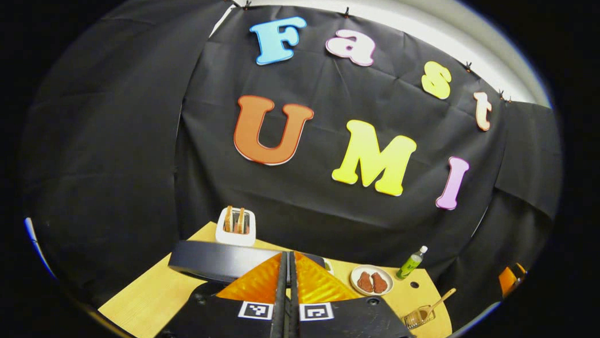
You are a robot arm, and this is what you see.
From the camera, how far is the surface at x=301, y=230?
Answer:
73 centimeters
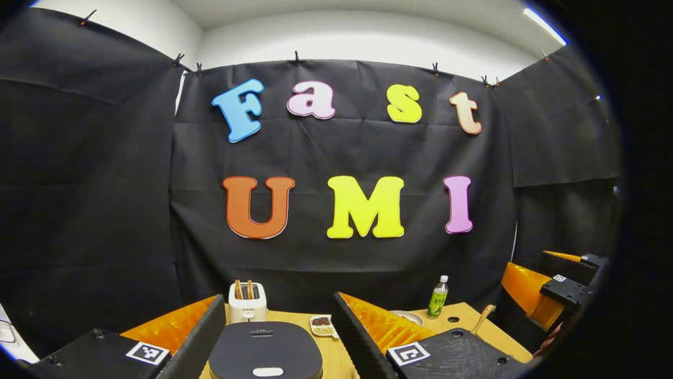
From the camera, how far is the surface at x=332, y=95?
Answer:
100 centimeters
